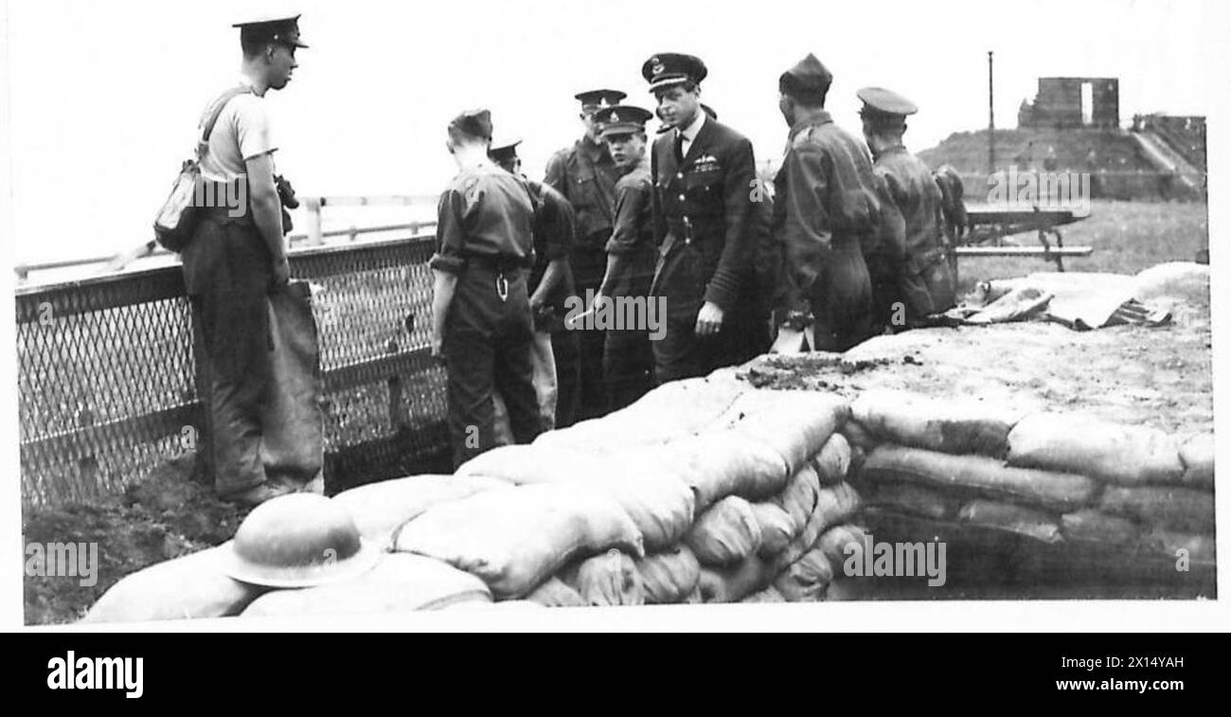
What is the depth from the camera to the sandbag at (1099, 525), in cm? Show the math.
Edges: (1060, 520), (1140, 533)
Actual size across the line of sight ≈ 22.4 cm
Size in the image = √((1140 - 1060)² + (533 - 520)²) = 81 px
Focal length ≈ 1850 px
Depth = focal length · actual size / size in the image = 1850 · 22.4 / 81 = 511.6 cm
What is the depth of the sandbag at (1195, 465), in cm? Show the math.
Edges: (1199, 434), (1199, 488)
Actual size across the line of sight ≈ 14.8 cm
Size in the image = 488 - 434 = 54 px
Depth = focal length · actual size / size in the image = 1850 · 14.8 / 54 = 507.0 cm
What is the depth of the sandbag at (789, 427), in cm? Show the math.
Edges: (732, 431), (848, 405)
Actual size across the line of sight ≈ 33.7 cm
Size in the image = √((848 - 732)² + (431 - 405)²) = 119 px
Depth = focal length · actual size / size in the image = 1850 · 33.7 / 119 = 523.9 cm
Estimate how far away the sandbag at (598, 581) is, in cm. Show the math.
Edges: (561, 577), (642, 577)
Actual size across the line of sight ≈ 20.1 cm
Size in the image = 642 - 561 = 81 px
Depth = focal length · actual size / size in the image = 1850 · 20.1 / 81 = 459.1 cm
